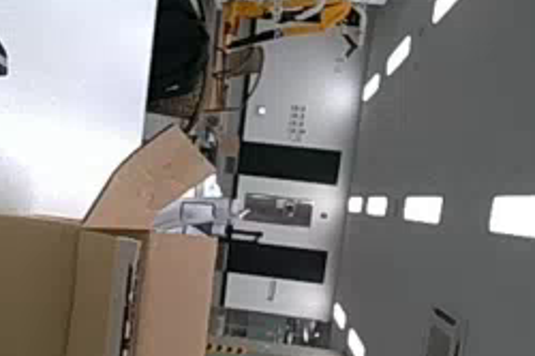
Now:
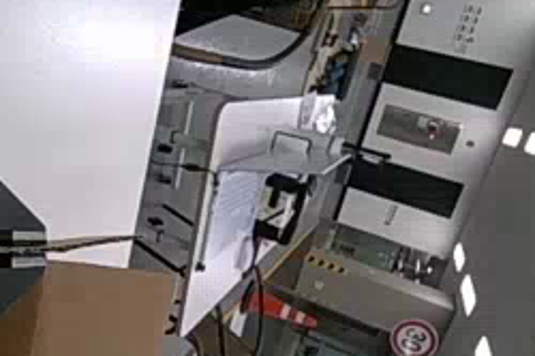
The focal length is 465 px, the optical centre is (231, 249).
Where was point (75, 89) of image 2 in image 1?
[103, 126]
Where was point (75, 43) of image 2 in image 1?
[103, 95]
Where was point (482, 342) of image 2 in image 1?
out of view
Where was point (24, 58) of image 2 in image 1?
[83, 100]
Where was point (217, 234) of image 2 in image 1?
hidden
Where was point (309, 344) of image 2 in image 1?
out of view
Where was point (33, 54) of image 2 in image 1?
[86, 98]
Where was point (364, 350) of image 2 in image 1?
out of view
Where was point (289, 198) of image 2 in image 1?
hidden
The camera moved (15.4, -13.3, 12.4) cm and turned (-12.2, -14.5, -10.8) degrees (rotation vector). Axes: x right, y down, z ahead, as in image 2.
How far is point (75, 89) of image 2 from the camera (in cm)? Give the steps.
Match in image 1: (103, 126)
Lens distortion: small
Corrected for the turn = (103, 126) rotated by (12.2, 14.5, 10.8) degrees = (254, 5)
Shift in x = 254 - 75 = 179 px
Pixels from centre = 254 - 231 = 23 px
Depth = (focal length · move right - pixels from centre · move ahead) / shift = (465 · 15.4 - 23 · 12.4) / 179 = (7161 - 285.2) / 179 = 6875.8 / 179 = 38.4 cm
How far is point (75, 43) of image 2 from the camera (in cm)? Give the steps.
Match in image 1: (103, 95)
Lens distortion: small
Corrected for the turn = (103, 95) rotated by (12.2, 14.5, 10.8) degrees = (260, -31)
Shift in x = 260 - 75 = 185 px
Pixels from centre = 260 - 231 = 29 px
Depth = (focal length · move right - pixels from centre · move ahead) / shift = (465 · 15.4 - 29 · 12.4) / 185 = (7161 - 359.6) / 185 = 6801.4 / 185 = 36.8 cm
